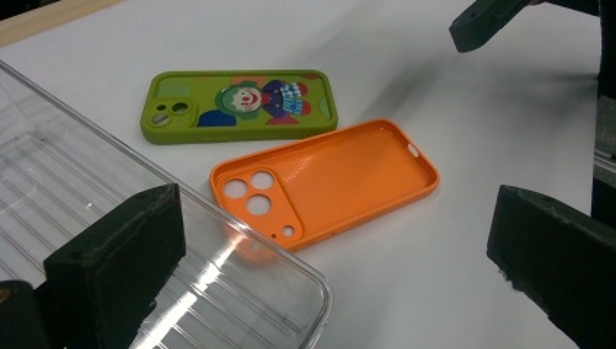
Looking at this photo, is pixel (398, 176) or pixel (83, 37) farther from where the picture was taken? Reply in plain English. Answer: Pixel (83, 37) is the more distant one.
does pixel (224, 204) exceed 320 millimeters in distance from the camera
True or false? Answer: False
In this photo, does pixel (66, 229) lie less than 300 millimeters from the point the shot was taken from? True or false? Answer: True
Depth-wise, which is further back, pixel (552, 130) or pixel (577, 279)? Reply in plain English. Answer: Looks like pixel (552, 130).
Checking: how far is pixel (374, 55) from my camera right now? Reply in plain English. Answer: Somewhere near 336 millimeters.
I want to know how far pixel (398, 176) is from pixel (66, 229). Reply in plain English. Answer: Roughly 221 millimeters in a straight line.
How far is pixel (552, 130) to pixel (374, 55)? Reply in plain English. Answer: I'd say 183 millimeters.
